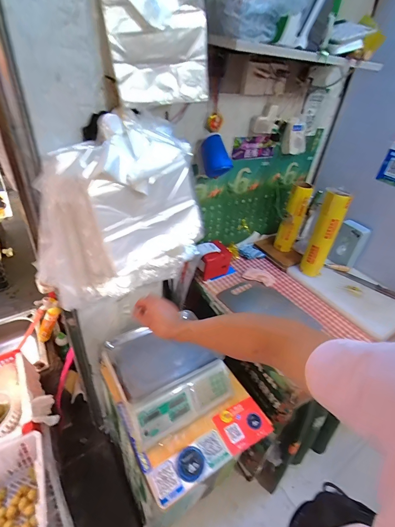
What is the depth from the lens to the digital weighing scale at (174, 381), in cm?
91.0
